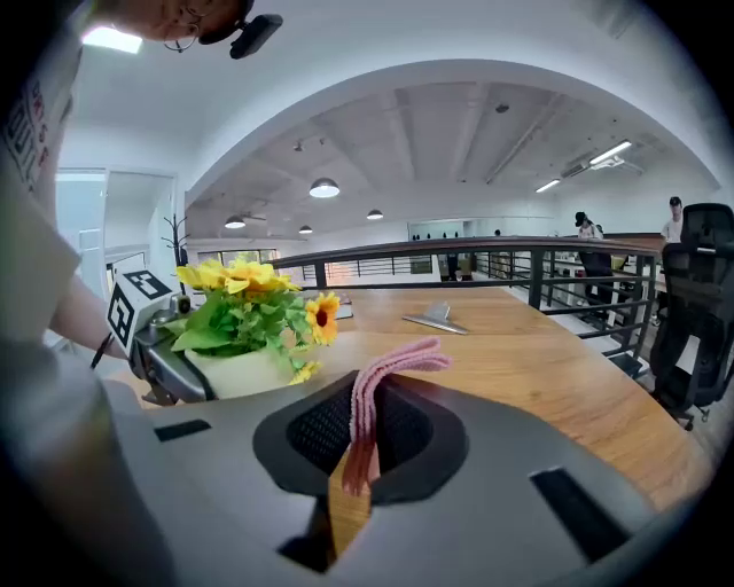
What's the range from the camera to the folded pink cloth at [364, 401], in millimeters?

84 millimeters.

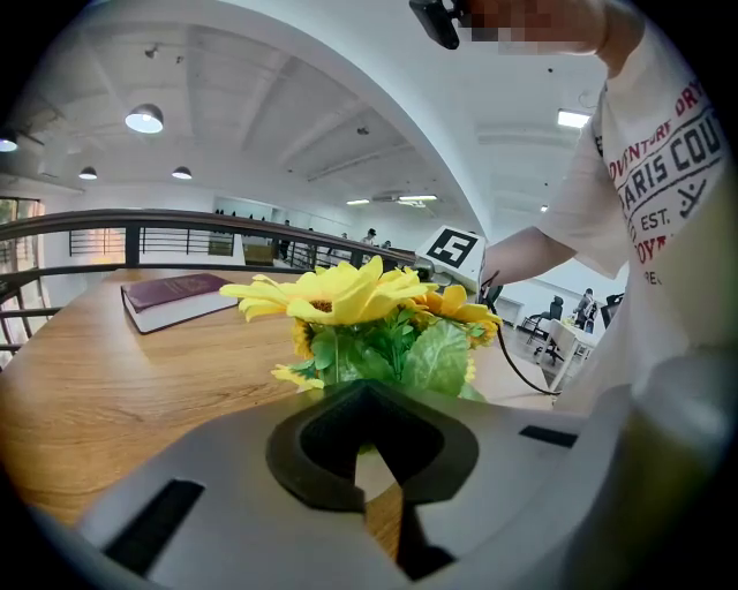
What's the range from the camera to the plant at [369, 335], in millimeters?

115 millimeters.

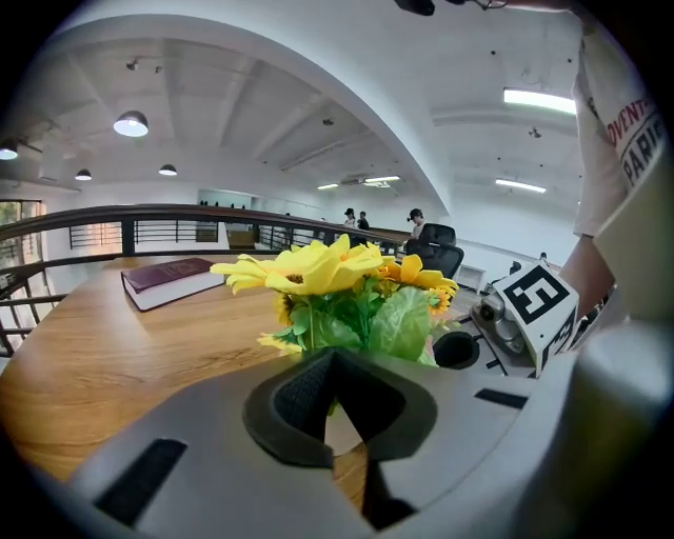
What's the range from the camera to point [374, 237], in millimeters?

1596 millimeters.

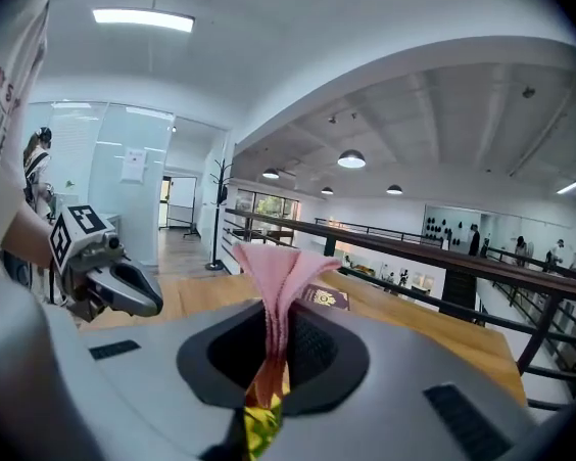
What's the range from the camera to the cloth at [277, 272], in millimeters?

91 millimeters.

